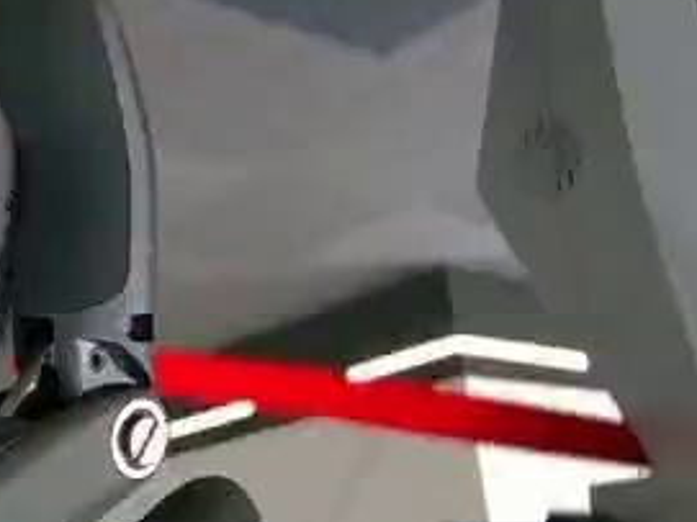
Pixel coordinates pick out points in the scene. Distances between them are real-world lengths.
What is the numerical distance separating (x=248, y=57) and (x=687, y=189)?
0.971m

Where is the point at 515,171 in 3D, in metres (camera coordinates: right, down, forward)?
(0.186, -0.107, 1.398)

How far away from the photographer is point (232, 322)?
3888 millimetres

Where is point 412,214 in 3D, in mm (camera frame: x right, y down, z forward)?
(153, -125, 3099)

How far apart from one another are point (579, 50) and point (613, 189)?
170 millimetres

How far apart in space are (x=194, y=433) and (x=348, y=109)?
6.802 ft

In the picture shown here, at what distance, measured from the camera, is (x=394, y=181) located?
9.364 ft

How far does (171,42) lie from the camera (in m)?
1.986

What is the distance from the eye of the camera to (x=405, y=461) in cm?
350.1

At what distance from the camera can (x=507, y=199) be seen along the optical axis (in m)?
1.401

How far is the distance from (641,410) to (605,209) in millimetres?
218

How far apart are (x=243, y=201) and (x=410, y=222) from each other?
543 mm

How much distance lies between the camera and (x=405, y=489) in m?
3.480

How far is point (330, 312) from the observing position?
3.904 meters

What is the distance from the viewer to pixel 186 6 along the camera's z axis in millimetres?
1882

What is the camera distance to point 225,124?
235.7cm

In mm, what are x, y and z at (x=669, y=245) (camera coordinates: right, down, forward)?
(322, -17, 1277)
